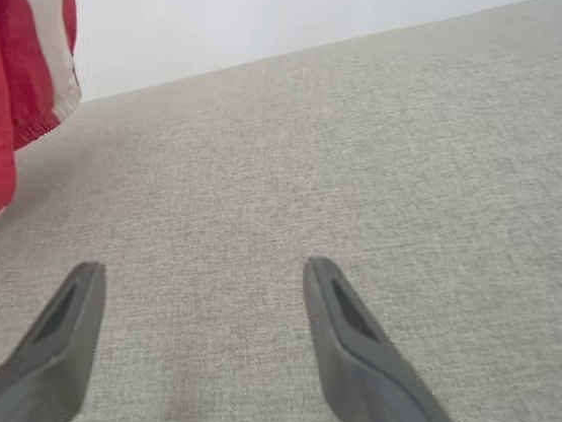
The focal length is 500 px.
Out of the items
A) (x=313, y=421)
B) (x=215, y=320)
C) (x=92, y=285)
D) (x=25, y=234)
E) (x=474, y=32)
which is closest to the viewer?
(x=92, y=285)

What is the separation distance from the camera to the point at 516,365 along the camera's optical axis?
0.467 ft

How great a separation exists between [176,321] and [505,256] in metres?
0.115

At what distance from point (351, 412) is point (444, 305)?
88mm

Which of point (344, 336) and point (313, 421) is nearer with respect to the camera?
point (344, 336)

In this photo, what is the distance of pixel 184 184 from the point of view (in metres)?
0.241

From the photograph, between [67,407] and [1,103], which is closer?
[67,407]

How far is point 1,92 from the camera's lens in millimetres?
200

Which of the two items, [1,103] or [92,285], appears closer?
[92,285]

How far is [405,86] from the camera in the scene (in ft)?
0.935

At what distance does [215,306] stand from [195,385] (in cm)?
3.2

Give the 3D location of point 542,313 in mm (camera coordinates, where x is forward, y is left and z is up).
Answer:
(154, -78, -31)

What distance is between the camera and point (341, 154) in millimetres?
237

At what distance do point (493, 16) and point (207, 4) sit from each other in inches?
11.61

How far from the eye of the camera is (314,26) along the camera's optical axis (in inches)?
21.76

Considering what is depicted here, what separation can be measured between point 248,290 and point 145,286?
0.139 ft

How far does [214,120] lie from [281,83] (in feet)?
0.184

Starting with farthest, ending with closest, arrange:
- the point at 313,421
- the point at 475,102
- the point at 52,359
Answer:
the point at 475,102 > the point at 313,421 > the point at 52,359

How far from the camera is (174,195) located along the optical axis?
0.235 m

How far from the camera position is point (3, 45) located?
19.9cm

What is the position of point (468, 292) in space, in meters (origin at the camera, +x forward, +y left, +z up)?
(0.164, -0.060, -0.026)

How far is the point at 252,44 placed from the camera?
22.02 inches

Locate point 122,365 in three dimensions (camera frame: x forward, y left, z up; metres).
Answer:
(0.161, 0.054, -0.053)
